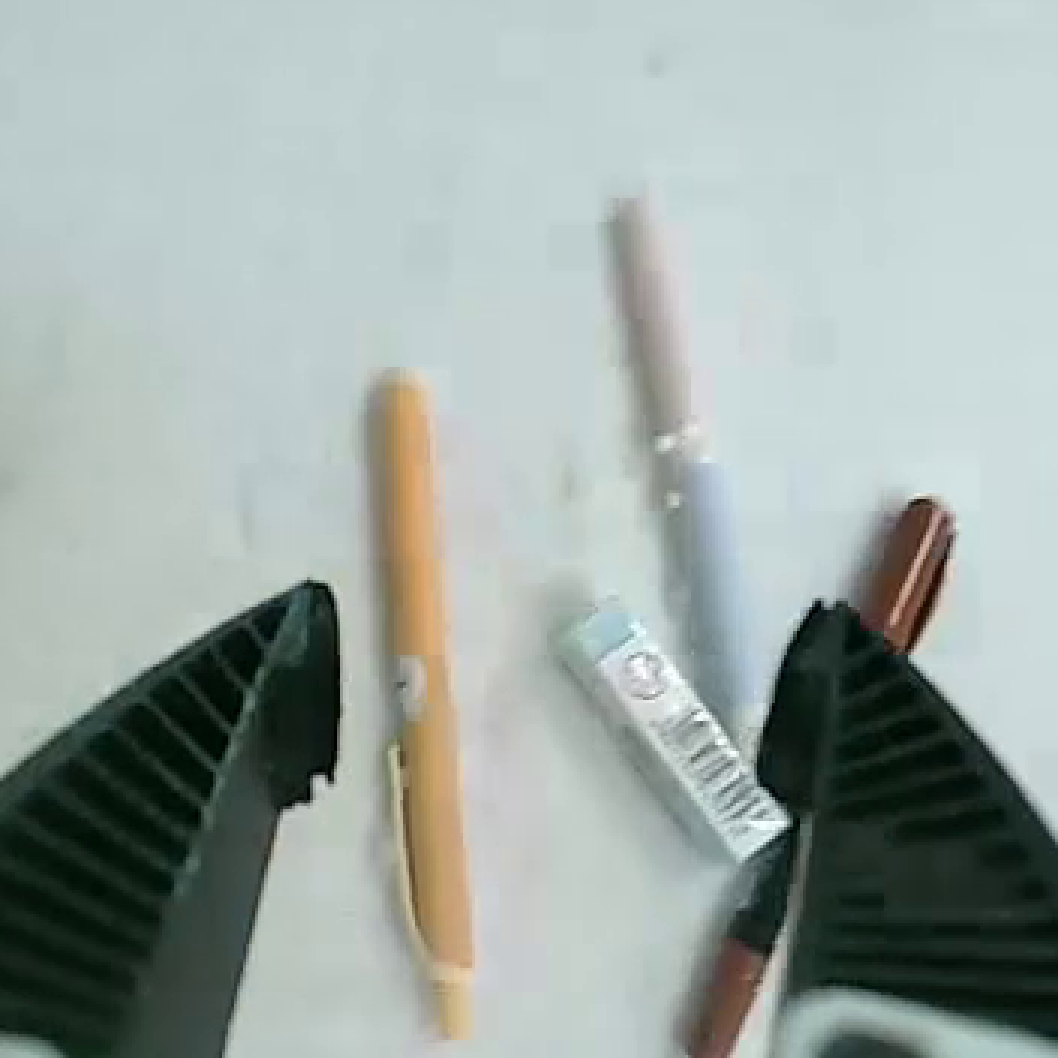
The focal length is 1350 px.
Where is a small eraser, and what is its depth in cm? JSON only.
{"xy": [668, 734], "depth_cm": 29.8}
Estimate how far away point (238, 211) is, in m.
0.34
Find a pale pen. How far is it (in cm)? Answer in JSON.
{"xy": [674, 449], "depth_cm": 33.5}
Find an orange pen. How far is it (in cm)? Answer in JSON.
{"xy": [419, 674], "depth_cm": 30.1}
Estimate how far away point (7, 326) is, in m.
0.32
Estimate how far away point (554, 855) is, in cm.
30.0
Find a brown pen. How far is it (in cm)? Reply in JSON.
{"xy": [906, 575], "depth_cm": 32.9}
